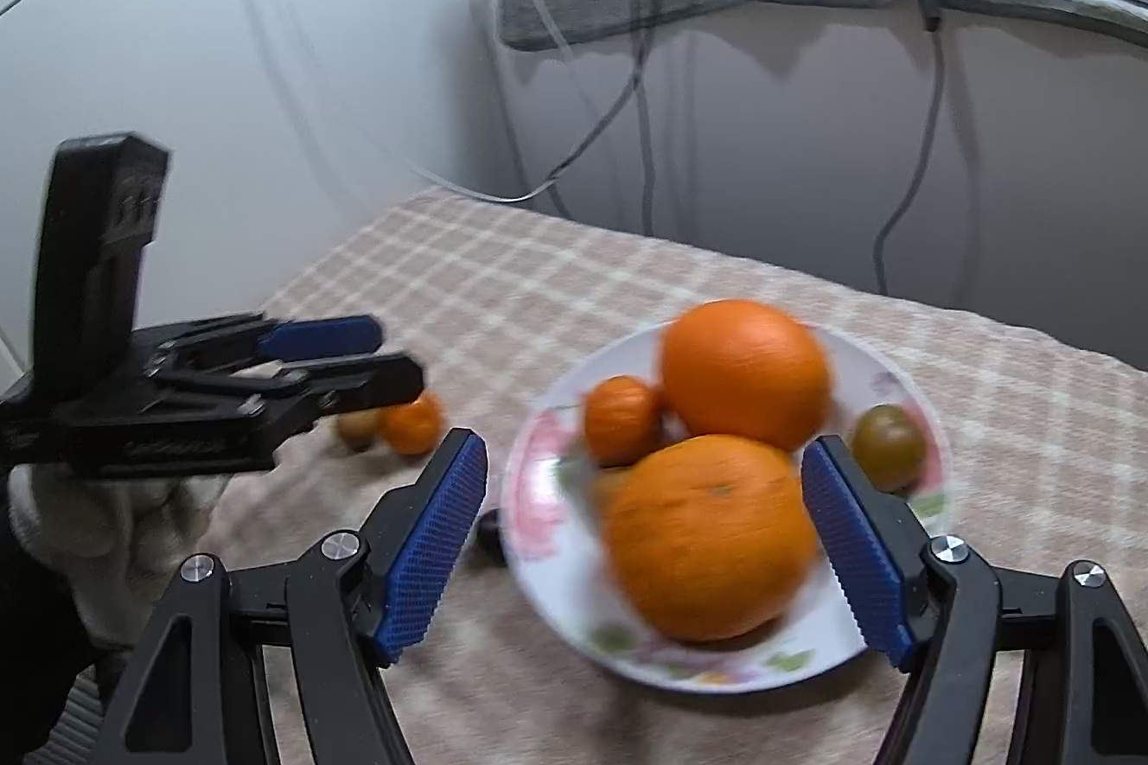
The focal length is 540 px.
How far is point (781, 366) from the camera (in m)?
0.192
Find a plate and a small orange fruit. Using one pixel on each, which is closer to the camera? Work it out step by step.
Plate: at (551, 542), depth ≈ 19.1 cm
Small orange fruit: at (624, 405), depth ≈ 21.2 cm
Depths: 19.1 < 21.2
Closer: plate
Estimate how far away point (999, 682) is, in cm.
12.8
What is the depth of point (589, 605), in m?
0.168
